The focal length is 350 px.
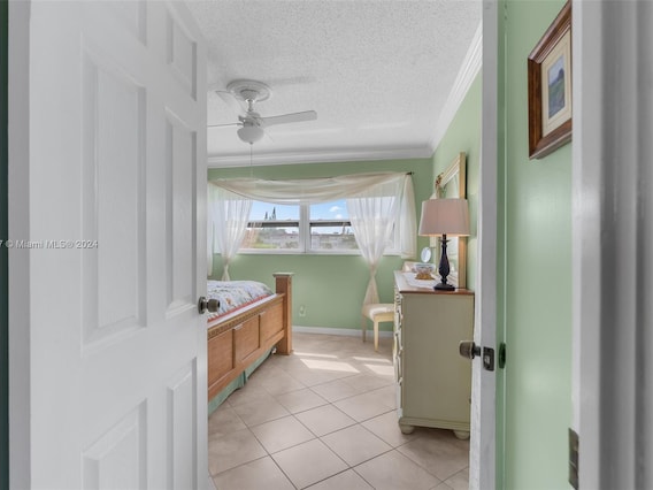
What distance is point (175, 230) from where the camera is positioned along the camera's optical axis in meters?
1.12

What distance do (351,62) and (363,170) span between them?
92.3 inches

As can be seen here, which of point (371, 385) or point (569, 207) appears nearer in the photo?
point (569, 207)

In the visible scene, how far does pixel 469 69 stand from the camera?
2.32 m

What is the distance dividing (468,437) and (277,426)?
3.98 ft

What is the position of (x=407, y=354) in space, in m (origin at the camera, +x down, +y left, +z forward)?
(0.71, -0.52, 2.24)

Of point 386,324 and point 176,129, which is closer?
point 176,129

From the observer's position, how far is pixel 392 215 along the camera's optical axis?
178 inches

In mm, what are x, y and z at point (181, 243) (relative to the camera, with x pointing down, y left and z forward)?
(-6, 496, 1166)

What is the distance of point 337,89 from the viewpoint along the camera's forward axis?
8.99 ft

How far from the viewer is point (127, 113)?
34.5 inches

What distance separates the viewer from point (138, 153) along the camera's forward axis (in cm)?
93

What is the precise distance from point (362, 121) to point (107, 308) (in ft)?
10.4

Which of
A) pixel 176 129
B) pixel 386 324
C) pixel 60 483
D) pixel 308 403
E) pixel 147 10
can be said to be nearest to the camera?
pixel 60 483

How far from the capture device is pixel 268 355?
3719 mm

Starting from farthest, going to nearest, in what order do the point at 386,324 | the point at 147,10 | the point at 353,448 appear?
the point at 386,324, the point at 353,448, the point at 147,10

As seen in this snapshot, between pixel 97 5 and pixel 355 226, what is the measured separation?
398 cm

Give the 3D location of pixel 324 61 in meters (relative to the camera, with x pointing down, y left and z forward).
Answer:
(-1.22, 0.01, 2.30)

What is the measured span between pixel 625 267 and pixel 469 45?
2249 millimetres

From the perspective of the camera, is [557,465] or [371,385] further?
[371,385]

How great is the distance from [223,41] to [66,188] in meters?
1.82

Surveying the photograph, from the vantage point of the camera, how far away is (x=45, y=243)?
1.97 ft

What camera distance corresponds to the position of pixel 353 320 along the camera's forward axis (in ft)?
15.3
